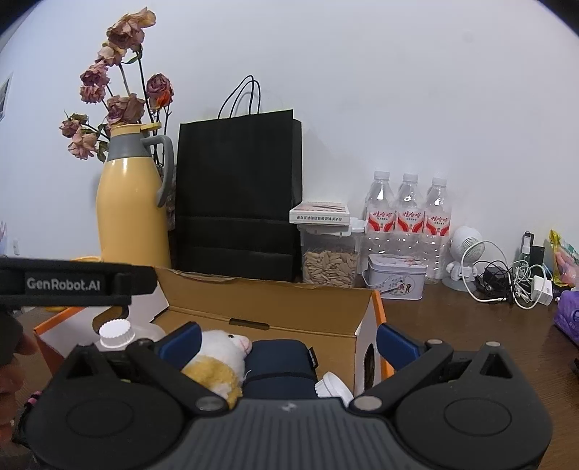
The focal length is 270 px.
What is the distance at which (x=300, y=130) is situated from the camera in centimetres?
50.9

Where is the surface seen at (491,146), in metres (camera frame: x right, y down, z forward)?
(0.467, -0.265, 0.449)

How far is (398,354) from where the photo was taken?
10.6 centimetres

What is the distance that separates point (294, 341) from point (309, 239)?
22.7 cm

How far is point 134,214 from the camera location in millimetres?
393

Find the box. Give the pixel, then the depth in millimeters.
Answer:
(261, 307), 356 millimeters

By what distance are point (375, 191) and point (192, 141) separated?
1.269ft

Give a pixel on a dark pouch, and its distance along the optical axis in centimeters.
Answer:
(280, 365), 23.7 centimeters

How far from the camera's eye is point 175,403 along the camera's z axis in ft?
0.17

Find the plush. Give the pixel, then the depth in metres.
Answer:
(217, 356), 0.212 metres

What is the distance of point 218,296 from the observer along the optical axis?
1.204 feet

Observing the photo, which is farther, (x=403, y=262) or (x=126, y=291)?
(x=403, y=262)

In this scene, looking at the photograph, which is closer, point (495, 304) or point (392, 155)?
point (495, 304)

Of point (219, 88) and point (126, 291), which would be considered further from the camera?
point (219, 88)

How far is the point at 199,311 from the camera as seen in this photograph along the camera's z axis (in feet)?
1.26

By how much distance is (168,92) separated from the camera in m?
0.36

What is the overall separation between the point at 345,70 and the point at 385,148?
0.661ft

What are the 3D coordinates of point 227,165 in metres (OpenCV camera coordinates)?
(-0.120, -0.183, 0.481)

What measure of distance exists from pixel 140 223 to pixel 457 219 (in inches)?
25.22

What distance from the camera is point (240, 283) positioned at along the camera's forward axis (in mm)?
353
